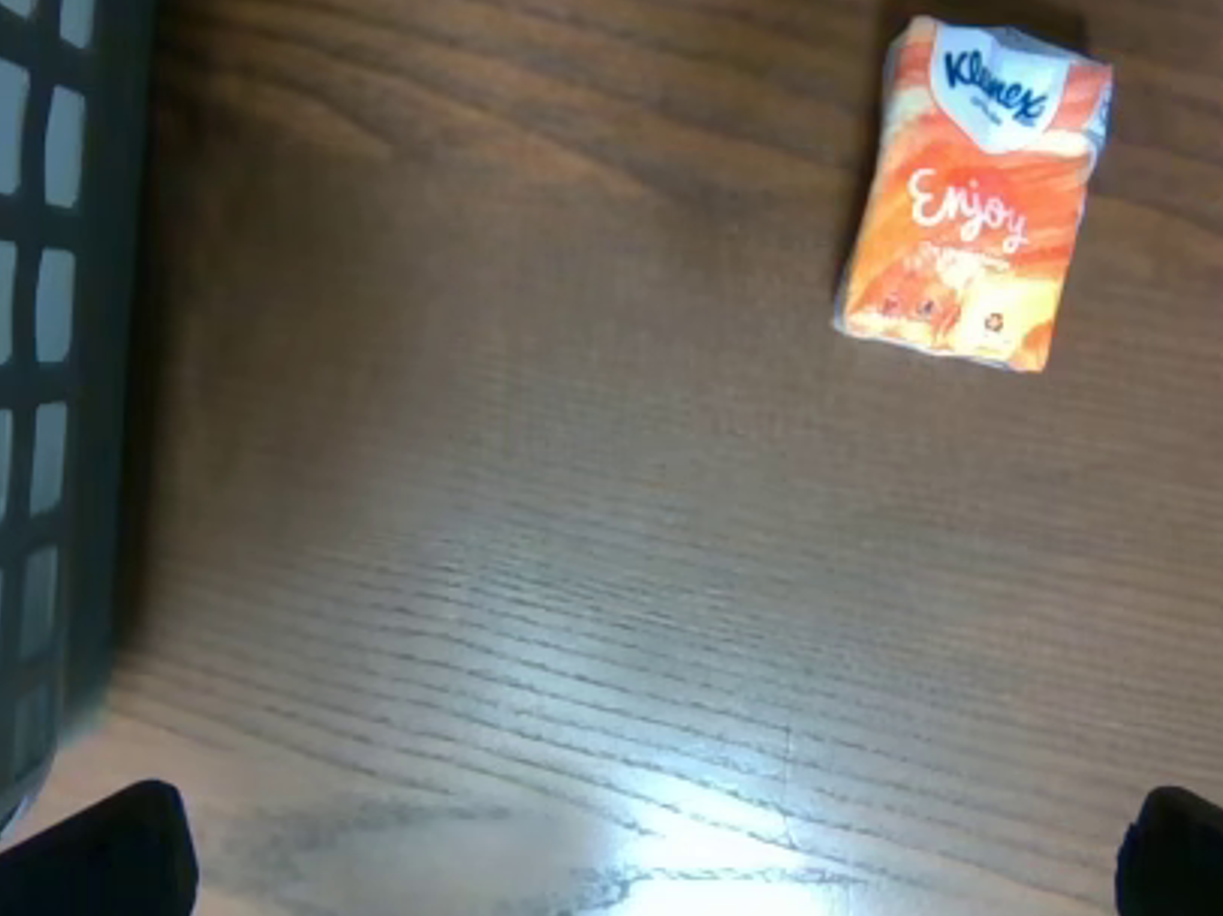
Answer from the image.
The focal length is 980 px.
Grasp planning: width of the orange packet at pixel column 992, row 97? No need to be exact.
About 5cm

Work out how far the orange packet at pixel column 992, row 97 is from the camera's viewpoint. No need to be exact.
About 23cm

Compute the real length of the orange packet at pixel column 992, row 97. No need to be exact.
About 8cm

